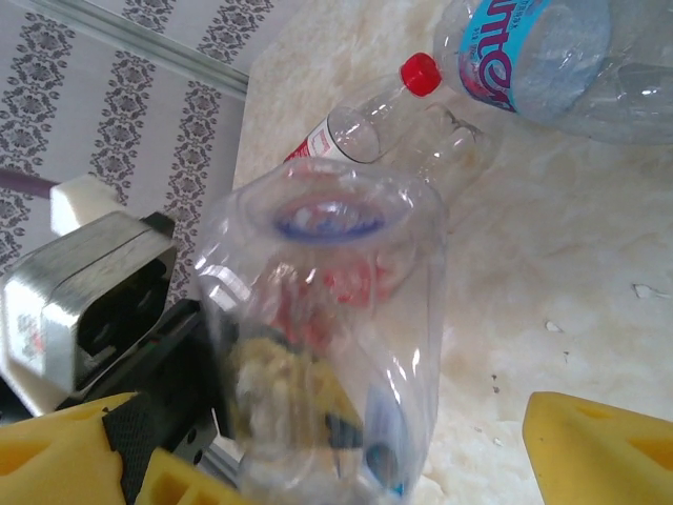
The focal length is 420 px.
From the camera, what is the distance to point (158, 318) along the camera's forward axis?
0.16 metres

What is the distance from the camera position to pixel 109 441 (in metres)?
0.08

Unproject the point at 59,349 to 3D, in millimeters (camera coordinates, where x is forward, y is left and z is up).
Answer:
(120, 82, -27)

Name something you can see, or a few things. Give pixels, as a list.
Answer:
- clear bottle (326, 337)

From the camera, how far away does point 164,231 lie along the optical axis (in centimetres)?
13.6

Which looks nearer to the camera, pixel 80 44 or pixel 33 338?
pixel 33 338

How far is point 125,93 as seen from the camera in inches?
29.80

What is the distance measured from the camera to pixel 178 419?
17.4 centimetres

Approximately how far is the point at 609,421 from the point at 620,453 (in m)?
0.01

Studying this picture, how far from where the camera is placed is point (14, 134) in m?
0.66

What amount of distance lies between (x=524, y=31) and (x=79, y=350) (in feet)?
0.81

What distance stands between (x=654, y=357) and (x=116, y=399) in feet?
0.77

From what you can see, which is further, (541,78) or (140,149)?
(140,149)

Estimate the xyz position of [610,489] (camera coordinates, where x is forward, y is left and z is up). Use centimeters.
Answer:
(6.6, -4.4, -3.8)

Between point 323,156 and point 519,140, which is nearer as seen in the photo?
point 519,140

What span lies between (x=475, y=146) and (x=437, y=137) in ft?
0.15

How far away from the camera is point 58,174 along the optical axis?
2.244 feet

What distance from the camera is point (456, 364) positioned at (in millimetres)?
295
